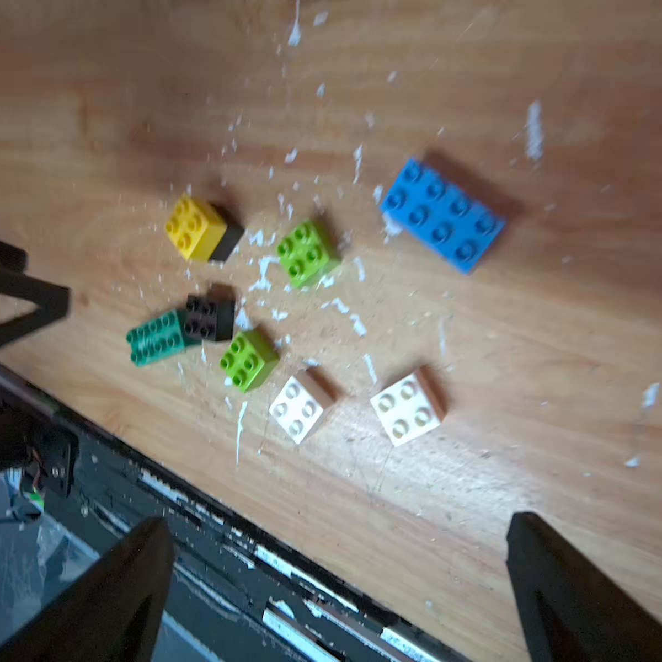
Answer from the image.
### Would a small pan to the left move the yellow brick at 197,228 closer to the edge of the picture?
no

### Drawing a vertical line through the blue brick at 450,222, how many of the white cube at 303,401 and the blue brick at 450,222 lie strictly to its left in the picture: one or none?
one

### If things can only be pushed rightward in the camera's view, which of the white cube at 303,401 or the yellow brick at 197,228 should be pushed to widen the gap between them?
the white cube

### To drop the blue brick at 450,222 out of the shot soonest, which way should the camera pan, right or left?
left

